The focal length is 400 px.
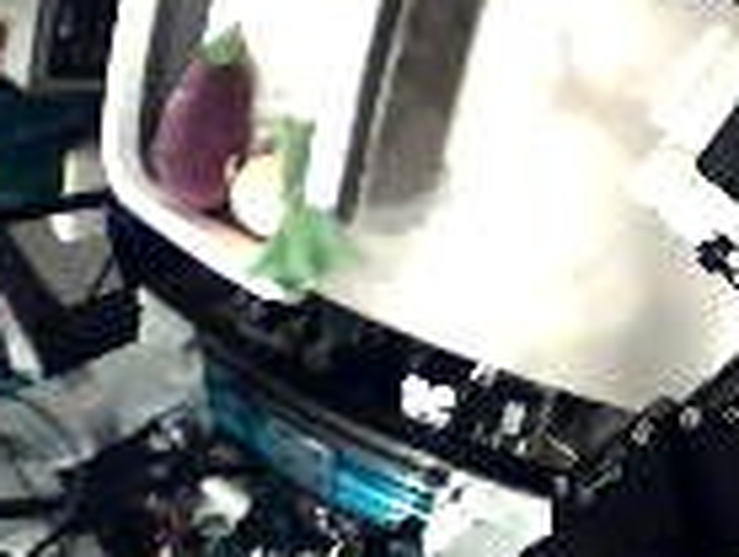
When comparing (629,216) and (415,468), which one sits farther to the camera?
(415,468)

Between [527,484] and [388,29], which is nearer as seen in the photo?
[388,29]

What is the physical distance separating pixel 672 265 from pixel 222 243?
0.368 m

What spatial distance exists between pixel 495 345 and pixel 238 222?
269mm

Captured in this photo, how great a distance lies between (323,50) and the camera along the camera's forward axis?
0.335m

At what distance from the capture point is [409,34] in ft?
1.035

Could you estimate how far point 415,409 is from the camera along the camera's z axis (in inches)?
17.20

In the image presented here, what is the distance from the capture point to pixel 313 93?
35.9cm

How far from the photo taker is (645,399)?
0.306 m

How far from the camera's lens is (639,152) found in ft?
0.799

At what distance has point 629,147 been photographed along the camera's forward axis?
0.247 meters

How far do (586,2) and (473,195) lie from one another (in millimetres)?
186

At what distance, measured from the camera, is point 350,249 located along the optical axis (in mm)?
272

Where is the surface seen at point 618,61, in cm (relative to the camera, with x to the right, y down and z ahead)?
(17.7, -15.9, 22.8)

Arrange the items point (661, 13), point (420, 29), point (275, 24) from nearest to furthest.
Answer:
point (661, 13) → point (420, 29) → point (275, 24)

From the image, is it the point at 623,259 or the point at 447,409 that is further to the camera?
the point at 447,409

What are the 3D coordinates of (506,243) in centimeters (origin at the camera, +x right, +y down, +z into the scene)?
(11.3, -2.7, 32.9)

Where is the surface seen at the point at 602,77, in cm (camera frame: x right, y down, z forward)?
(16.8, -14.9, 24.0)

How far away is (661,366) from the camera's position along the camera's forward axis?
288 millimetres

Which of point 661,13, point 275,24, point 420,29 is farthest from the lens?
point 275,24

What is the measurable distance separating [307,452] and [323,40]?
43.0 cm

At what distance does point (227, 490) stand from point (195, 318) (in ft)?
1.204

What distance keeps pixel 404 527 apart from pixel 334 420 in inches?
6.09
